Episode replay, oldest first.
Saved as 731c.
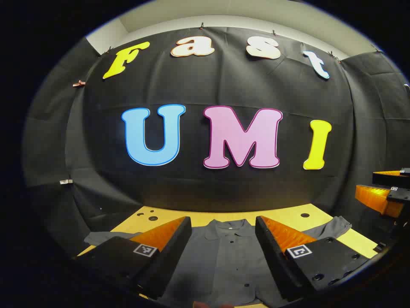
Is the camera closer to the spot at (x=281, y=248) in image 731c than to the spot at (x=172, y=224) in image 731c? yes
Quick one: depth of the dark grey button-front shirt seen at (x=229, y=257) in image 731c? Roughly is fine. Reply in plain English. The picture puts the dark grey button-front shirt seen at (x=229, y=257) in image 731c at a depth of 35 centimetres.
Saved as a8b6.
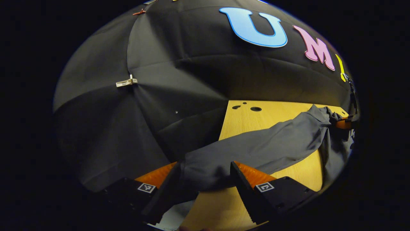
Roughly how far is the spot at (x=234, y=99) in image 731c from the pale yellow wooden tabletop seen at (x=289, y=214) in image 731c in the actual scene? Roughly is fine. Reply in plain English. Between the spot at (x=234, y=99) in image 731c and the pale yellow wooden tabletop seen at (x=289, y=214) in image 731c, the distance is 73 centimetres.
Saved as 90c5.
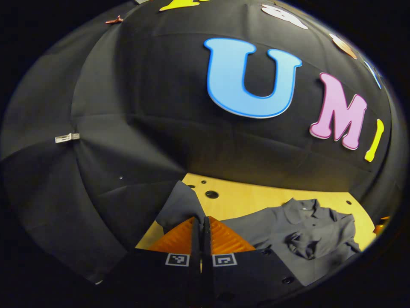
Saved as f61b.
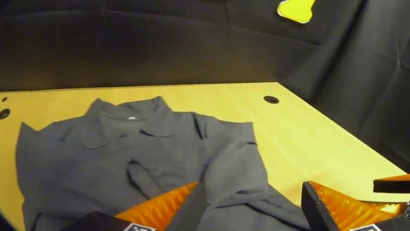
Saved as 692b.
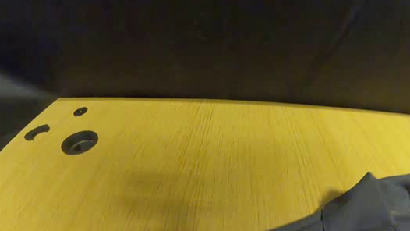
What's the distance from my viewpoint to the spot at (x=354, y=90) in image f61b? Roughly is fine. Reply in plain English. The spot at (x=354, y=90) in image f61b appears at a camera distance of 59 centimetres.
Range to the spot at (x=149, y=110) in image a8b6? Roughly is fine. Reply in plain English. Looking through the camera, the spot at (x=149, y=110) in image a8b6 is about 44 centimetres away.
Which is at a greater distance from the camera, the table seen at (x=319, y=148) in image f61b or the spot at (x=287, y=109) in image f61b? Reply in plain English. When the table seen at (x=319, y=148) in image f61b and the spot at (x=287, y=109) in image f61b are compared by camera distance, the farther is the spot at (x=287, y=109) in image f61b.
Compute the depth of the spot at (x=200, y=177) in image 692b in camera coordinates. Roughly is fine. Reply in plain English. The distance from the camera to the spot at (x=200, y=177) in image 692b is 25 centimetres.
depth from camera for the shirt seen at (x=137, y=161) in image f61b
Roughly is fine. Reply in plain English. The shirt seen at (x=137, y=161) in image f61b sits 36 centimetres from the camera.
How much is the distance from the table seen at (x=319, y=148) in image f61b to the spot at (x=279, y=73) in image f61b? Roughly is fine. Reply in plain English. The distance from the table seen at (x=319, y=148) in image f61b to the spot at (x=279, y=73) in image f61b is 38 centimetres.
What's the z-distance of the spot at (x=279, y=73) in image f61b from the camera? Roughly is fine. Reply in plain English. From the look of it, the spot at (x=279, y=73) in image f61b is 68 centimetres from the camera.
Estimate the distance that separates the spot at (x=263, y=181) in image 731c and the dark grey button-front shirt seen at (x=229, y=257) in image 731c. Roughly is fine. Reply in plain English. The actual distance between the spot at (x=263, y=181) in image 731c and the dark grey button-front shirt seen at (x=229, y=257) in image 731c is close to 43 centimetres.
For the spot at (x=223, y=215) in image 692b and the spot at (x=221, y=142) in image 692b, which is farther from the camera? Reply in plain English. For the spot at (x=223, y=215) in image 692b versus the spot at (x=221, y=142) in image 692b, the deeper object is the spot at (x=221, y=142) in image 692b.
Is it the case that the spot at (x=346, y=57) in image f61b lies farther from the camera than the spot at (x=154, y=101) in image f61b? yes
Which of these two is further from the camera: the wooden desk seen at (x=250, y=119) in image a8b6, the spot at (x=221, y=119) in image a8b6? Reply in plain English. Of the wooden desk seen at (x=250, y=119) in image a8b6 and the spot at (x=221, y=119) in image a8b6, the one sitting further away is the spot at (x=221, y=119) in image a8b6.
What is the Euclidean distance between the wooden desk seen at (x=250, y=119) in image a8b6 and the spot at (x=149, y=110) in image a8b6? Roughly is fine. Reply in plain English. Straight-line distance, the wooden desk seen at (x=250, y=119) in image a8b6 to the spot at (x=149, y=110) in image a8b6: 45 centimetres.
